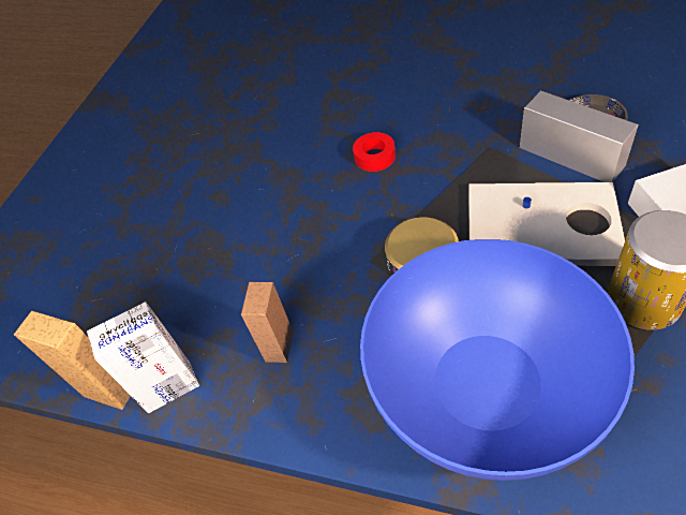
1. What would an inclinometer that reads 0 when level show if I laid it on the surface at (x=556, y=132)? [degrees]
90
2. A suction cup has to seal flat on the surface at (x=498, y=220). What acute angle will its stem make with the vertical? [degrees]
0
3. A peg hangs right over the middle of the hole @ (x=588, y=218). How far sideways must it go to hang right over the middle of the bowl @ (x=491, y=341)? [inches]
9
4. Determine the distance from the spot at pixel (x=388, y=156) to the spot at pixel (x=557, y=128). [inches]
9
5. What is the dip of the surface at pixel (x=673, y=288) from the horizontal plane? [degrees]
90
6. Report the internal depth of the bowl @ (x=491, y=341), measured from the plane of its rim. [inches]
3
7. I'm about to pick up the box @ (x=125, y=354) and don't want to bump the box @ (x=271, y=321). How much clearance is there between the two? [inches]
3
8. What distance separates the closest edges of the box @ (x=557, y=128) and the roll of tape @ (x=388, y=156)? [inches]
7
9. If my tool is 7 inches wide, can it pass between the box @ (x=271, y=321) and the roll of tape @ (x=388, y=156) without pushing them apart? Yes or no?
Yes
